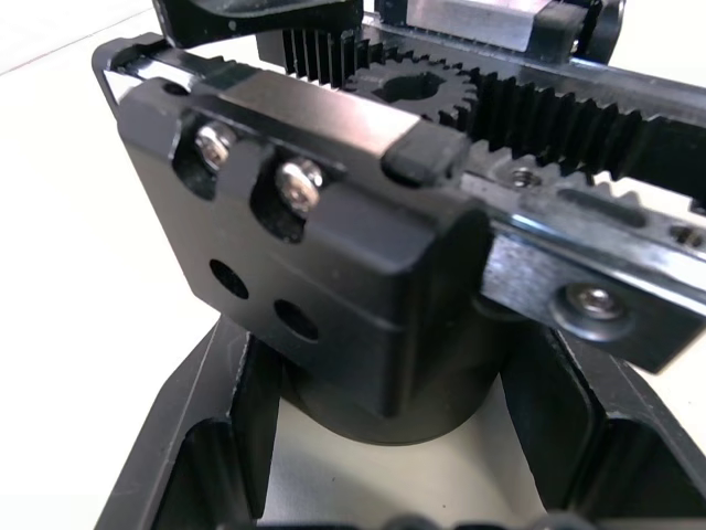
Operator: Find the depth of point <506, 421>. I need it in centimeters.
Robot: 8.8 cm
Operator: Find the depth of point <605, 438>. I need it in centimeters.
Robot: 5.7 cm
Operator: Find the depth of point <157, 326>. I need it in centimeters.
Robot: 10.1 cm
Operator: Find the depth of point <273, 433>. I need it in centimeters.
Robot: 7.8 cm
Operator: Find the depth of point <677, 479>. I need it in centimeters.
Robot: 5.1 cm
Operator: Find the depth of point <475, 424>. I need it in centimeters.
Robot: 8.7 cm
